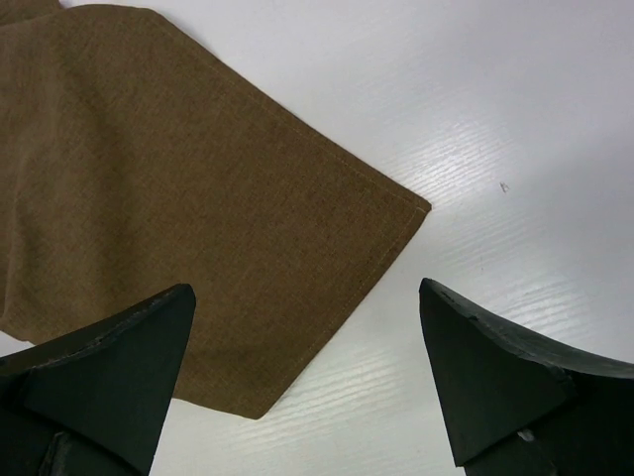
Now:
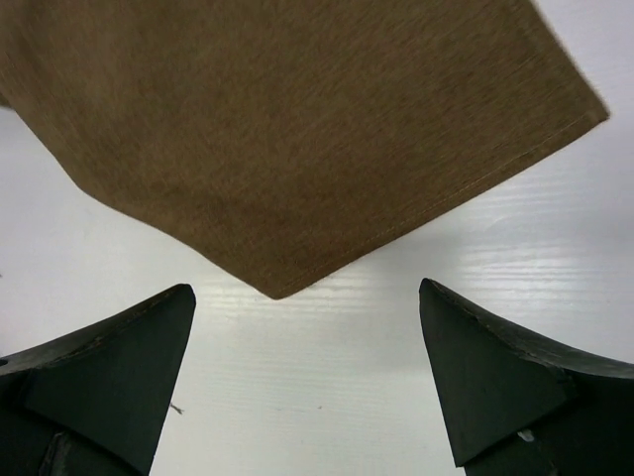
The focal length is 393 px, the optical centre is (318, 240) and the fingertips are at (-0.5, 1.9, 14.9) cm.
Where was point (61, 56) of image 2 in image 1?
[52, 290]
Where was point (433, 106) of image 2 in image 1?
[318, 237]
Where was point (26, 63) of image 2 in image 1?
[27, 304]
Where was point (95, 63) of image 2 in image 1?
[77, 287]
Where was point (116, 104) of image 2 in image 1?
[96, 311]
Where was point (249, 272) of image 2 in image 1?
[229, 404]
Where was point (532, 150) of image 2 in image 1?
[394, 244]
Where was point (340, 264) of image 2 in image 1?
[296, 373]
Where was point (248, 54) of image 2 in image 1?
[183, 244]
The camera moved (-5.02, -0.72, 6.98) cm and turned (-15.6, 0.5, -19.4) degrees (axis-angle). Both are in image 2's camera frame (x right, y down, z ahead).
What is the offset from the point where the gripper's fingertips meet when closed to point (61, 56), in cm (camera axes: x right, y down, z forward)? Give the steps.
Same point in image 1: (52, 290)
Lens distortion: small, but there's too little parallax to triangulate reliably
Estimated depth ≈ 23.1 cm
Right of the camera ≈ -15.3 cm
Down from the camera ≈ -11.0 cm
From the fingertips = (right, down, depth) - fingertips = (-15.3, -11.0, 23.1) - (-0.5, 1.9, 14.9) = (-14.8, -12.9, 8.2) cm
Between the fingers? no
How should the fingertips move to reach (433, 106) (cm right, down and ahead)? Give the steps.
Same point in image 1: (318, 237)
Lens distortion: small
Without the rotation = (318, 237) rotated by (15.6, -0.5, 19.4) degrees = (334, 129)
Shift in x = 334 - 433 = -99 px
Pixels from centre = 334 - 318 = 16 px
Depth = (focal length * move right - pixels from centre * move ahead) / shift = (393 * (-5.02) - 16 * 6.98) / (-99) = (-1972.86 - 111.68) / (-99) = -2084.54 / (-99) = 21.1 cm
Right of the camera = (x - centre x) * depth / focal length = (433 - 318) * 21.1 / 393 = 6.2 cm
Down from the camera = (y - centre y) * depth / focal length = (106 - 240) * 21.1 / 393 = -7.2 cm
From the fingertips = (right, down, depth) - fingertips = (6.2, -7.2, 21.1) - (-0.5, 1.9, 14.9) = (6.7, -9.1, 6.2) cm
Between the fingers? no
